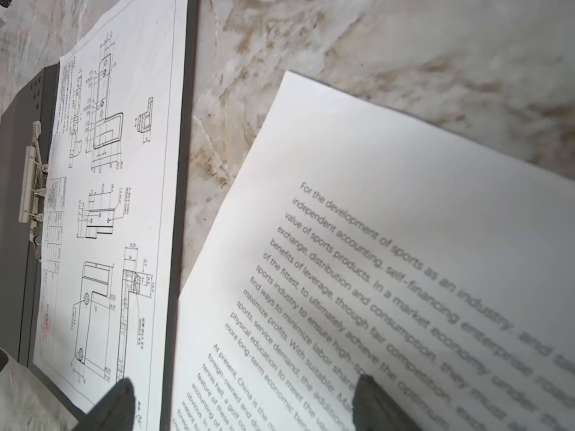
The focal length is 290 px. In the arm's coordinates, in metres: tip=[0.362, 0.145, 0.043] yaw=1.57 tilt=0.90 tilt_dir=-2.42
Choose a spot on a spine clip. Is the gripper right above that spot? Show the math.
Spine clip: at (33, 182)
Going straight down, the gripper lands at: (284, 371)
Offset right in the picture ≈ -0.270 m
Offset up in the picture ≈ 0.123 m
Picture right, in the arm's axes = (cos(yaw), sin(yaw)) = (cos(1.57), sin(1.57)) = (0.001, 1.000)
Picture up, in the arm's axes = (-sin(yaw), cos(yaw)) = (-1.000, 0.001)
Move = offset right · picture right + offset up · picture up = -0.270 · (0.001, 1.000) + 0.123 · (-1.000, 0.001) = (-0.123, -0.270) m
Target = tip + move = (0.362, 0.145) + (-0.123, -0.270) = (0.239, -0.125) m
Length of the move = √((-0.123)² + (-0.270)²) = 0.297 m
Lined up (within 0.02 m)? 0.297 ≥ 0.02, so no
